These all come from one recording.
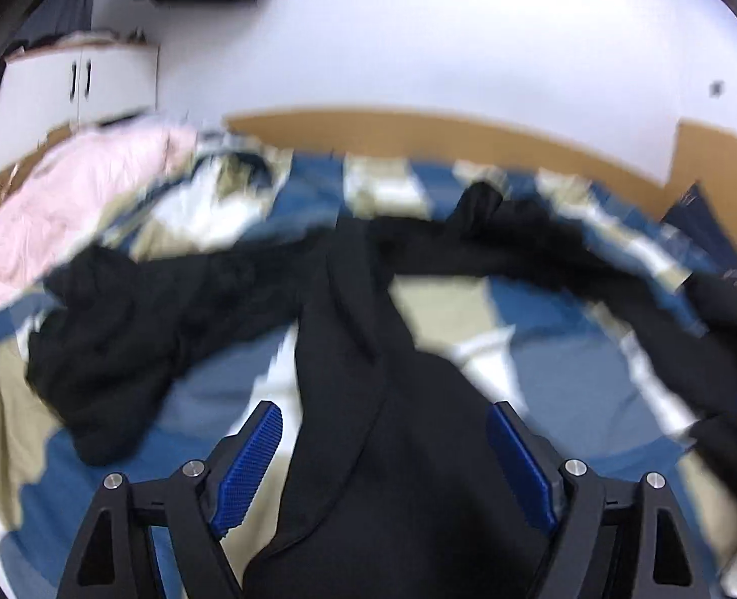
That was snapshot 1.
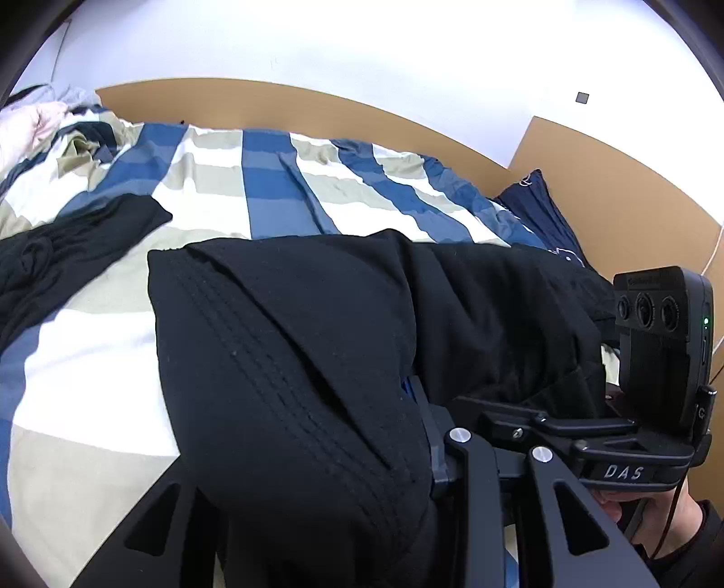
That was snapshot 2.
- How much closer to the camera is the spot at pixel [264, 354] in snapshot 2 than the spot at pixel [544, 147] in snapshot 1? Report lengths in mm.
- 811 mm
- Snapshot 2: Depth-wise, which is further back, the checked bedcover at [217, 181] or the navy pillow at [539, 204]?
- the navy pillow
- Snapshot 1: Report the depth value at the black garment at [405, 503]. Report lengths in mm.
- 134 mm
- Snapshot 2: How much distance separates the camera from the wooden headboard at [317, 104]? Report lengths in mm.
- 753 mm
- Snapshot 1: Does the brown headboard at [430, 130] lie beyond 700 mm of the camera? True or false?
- true
